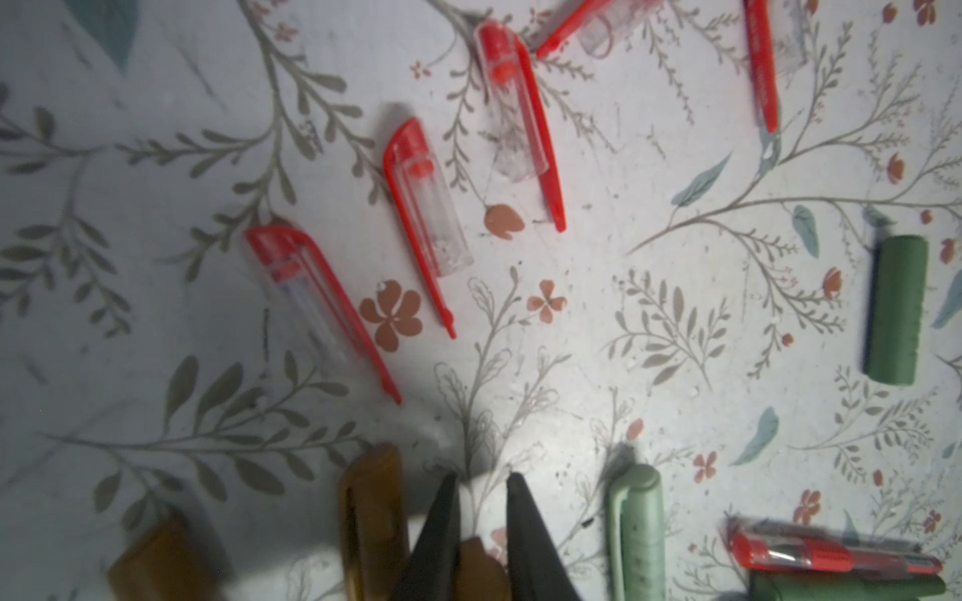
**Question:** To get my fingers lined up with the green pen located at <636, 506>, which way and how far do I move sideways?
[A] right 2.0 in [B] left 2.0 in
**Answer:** A

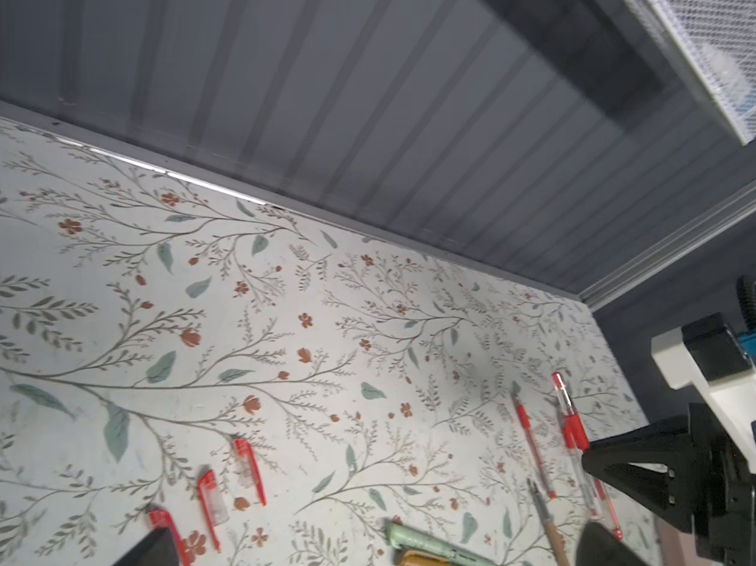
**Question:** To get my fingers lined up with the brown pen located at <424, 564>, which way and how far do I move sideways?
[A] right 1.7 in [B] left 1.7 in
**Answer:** A

